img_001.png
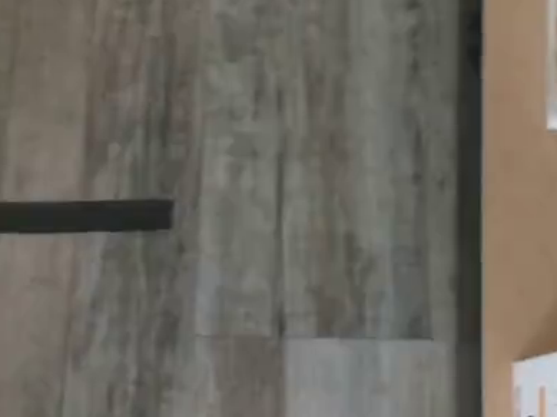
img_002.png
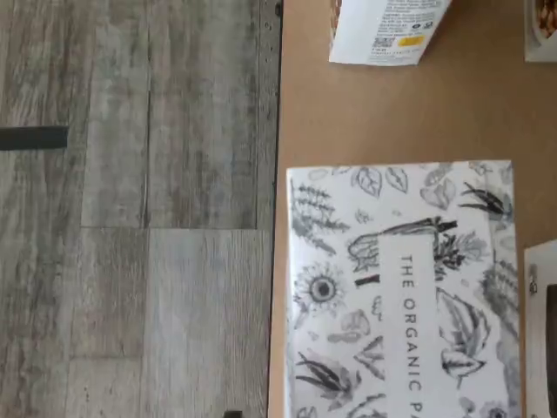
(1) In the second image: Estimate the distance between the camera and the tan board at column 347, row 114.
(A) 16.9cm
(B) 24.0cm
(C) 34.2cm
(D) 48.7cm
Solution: (C)
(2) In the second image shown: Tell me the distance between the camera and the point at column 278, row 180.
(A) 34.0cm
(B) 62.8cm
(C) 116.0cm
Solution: (A)
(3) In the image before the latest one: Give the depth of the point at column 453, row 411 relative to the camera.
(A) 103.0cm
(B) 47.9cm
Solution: (B)
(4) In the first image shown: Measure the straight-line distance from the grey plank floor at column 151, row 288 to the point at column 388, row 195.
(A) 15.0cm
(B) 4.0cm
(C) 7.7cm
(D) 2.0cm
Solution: (A)
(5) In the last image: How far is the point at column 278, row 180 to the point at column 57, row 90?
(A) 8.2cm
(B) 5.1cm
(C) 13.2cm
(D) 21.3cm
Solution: (D)
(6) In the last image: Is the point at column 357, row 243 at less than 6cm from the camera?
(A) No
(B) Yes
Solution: (A)
